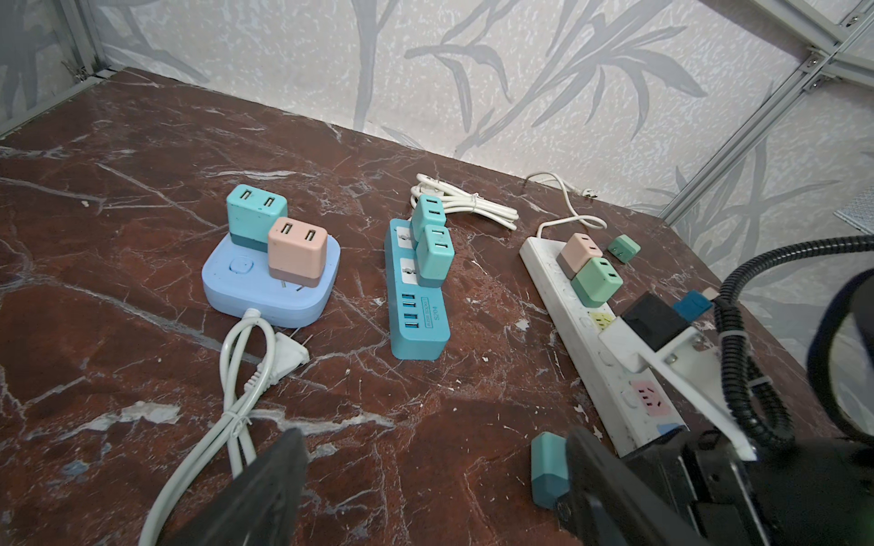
1. To centre the teal plug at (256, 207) by extending the frame, which side should I extend, left or right?
(A) left
(B) right
A
2. If a scanner bar swept this photo starting at its right side, which would it pass over sooner, the teal plug or the white power strip at (638, 414)?
(A) the teal plug
(B) the white power strip
B
3. Which way would you flick the white power strip at (638, 414), right or left from the camera's view, to widen its gap to the teal power strip at (417, 310)?
(A) right
(B) left
A
4. If you slide a card upward over the picture from the bottom, which of the pale blue socket block at (429, 214) or the white power strip at (638, 414) disappears later?
(A) the pale blue socket block
(B) the white power strip
A
